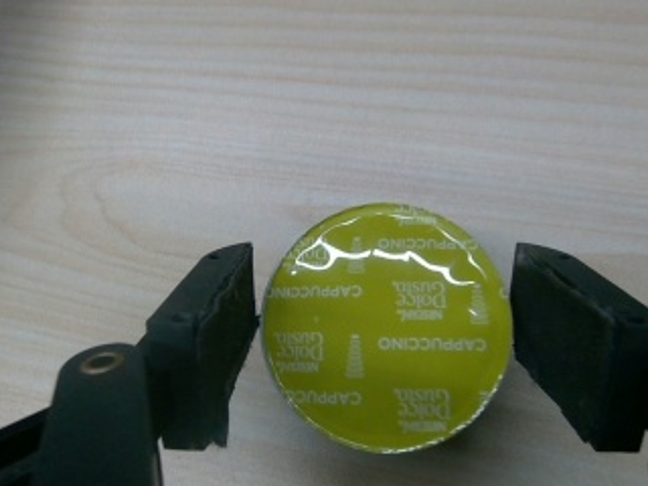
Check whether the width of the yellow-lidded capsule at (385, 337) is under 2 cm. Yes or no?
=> No.
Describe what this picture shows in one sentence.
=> Two dark gripper jaws sit on either side of a round Dolce Gusto cappuccino capsule with a shiny yellow-green lid, above a light wood-grain surface.
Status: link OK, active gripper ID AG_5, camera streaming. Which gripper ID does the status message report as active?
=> AG_5
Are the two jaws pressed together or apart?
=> The jaws are apart.
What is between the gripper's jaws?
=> A yellow-green cappuccino capsule
